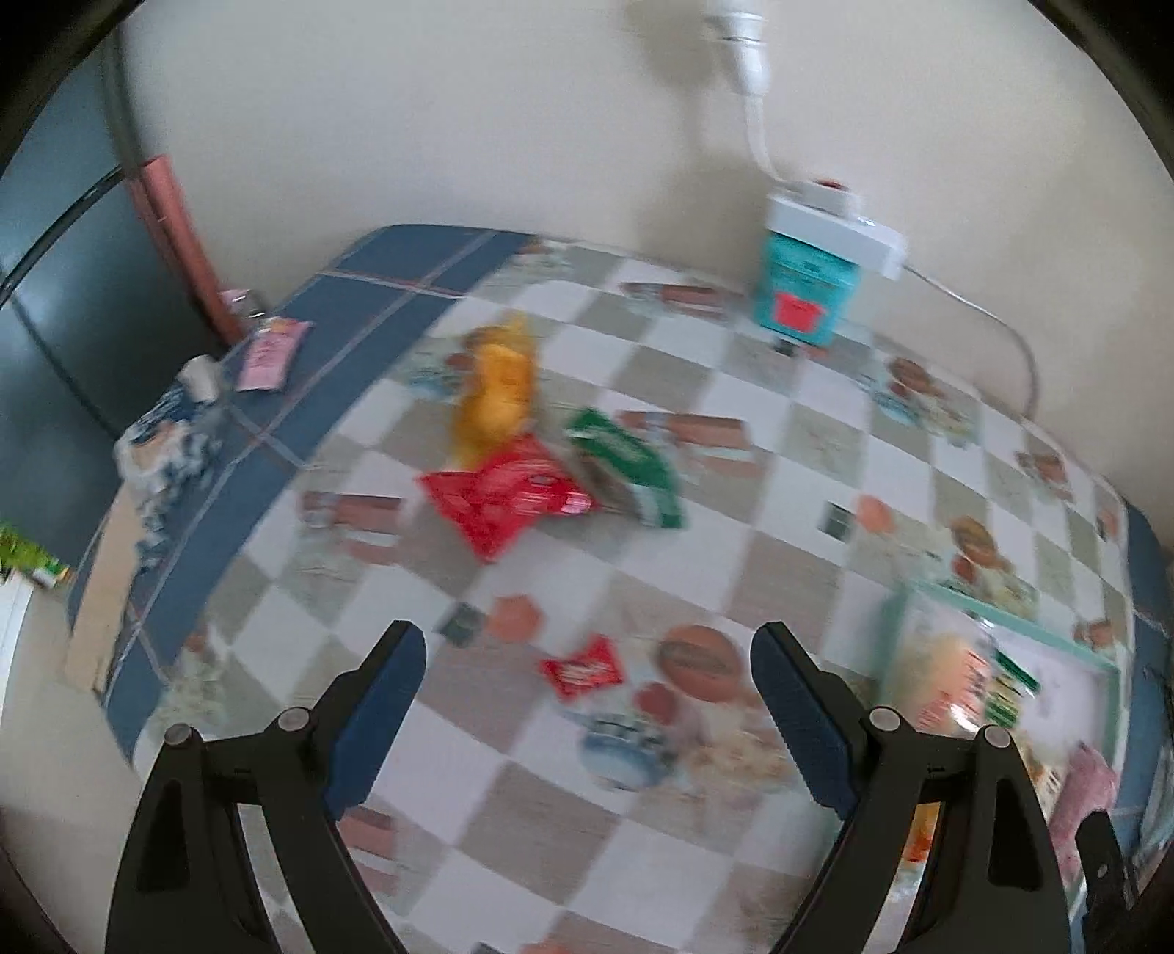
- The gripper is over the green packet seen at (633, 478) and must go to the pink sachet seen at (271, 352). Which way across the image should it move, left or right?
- Left.
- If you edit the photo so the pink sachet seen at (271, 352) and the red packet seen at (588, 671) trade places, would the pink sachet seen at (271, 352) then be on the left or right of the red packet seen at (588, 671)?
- Right.
